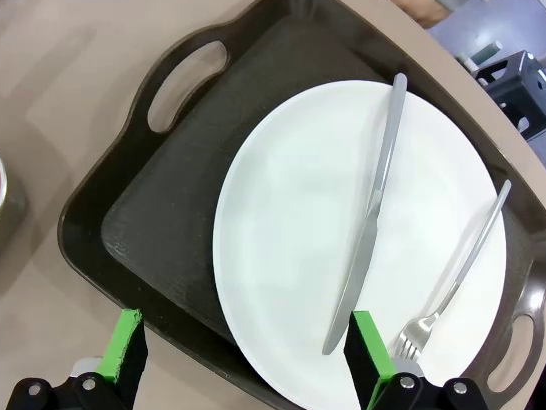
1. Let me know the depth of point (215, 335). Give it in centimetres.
23.4 centimetres.
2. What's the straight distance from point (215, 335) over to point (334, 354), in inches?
3.5 inches.
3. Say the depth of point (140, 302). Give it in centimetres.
21.8 centimetres.
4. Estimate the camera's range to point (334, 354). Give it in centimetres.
24.8 centimetres.
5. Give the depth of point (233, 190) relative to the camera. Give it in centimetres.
23.2 centimetres.
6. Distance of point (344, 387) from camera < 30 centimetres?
Yep.
